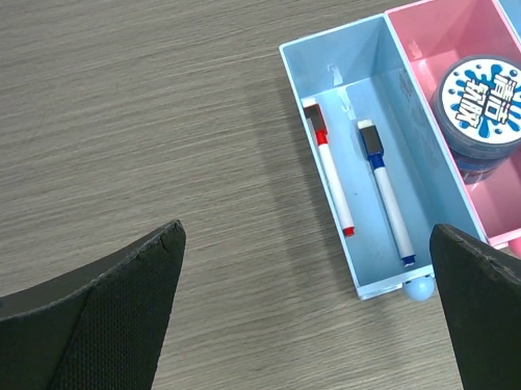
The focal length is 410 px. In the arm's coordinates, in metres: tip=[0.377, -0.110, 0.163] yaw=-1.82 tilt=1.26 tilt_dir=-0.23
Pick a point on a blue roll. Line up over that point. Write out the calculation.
Blue roll: at (488, 105)
Where the gripper would land: (323, 287)
Offset right in the image: about 0.102 m
Offset up in the image: about 0.095 m
Image right, in the arm's axes = (cos(yaw), sin(yaw)) = (cos(-1.82), sin(-1.82)) = (-0.247, -0.969)
Image up, in the arm's axes = (-sin(yaw), cos(yaw)) = (0.969, -0.247)
Move = offset right * image right + offset up * image up = 0.102 * (-0.247, -0.969) + 0.095 * (0.969, -0.247) = (0.067, -0.122) m
Goal = tip + move = (0.377, -0.110) + (0.067, -0.122) = (0.444, -0.232) m
Length of the move = sqrt(0.067^2 + (-0.122)^2) = 0.139 m
Already lined up (within 0.02 m)? 0.139 >= 0.02, so no
